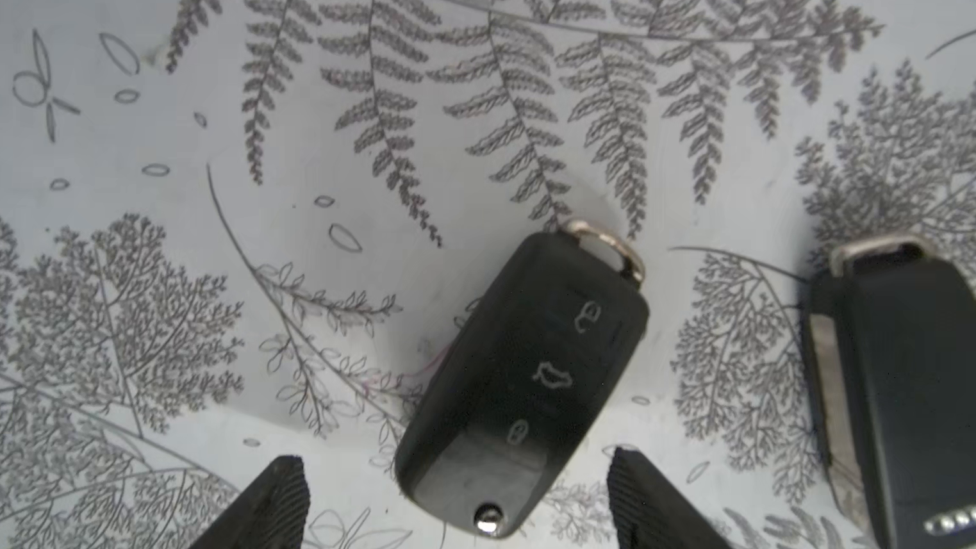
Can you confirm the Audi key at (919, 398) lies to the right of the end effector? yep
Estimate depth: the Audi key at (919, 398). 0.090 metres
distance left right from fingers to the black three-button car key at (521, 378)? 0.014 metres to the right
